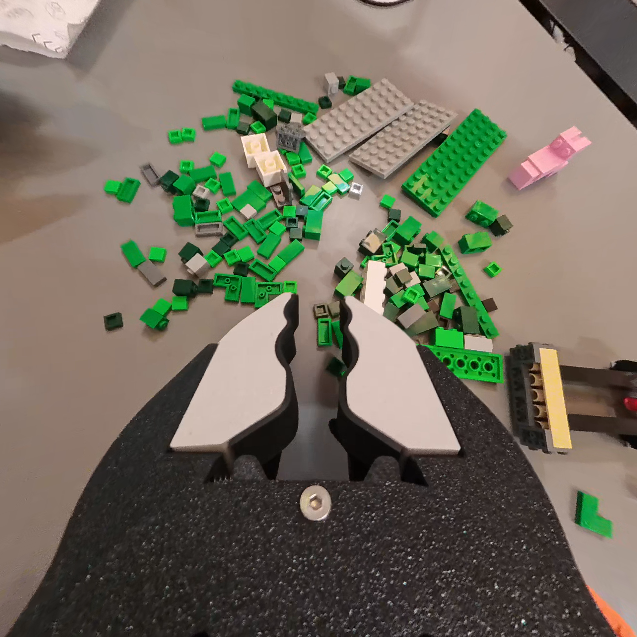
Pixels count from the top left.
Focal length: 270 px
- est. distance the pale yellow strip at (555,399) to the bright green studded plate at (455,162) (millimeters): 163
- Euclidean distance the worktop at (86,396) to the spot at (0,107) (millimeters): 209
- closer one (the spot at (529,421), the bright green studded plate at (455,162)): spot at (529,421)
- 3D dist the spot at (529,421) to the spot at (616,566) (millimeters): 81
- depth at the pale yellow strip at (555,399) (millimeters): 134
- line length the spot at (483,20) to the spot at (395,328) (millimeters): 324
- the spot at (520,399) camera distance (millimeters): 147
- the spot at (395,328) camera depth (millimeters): 102
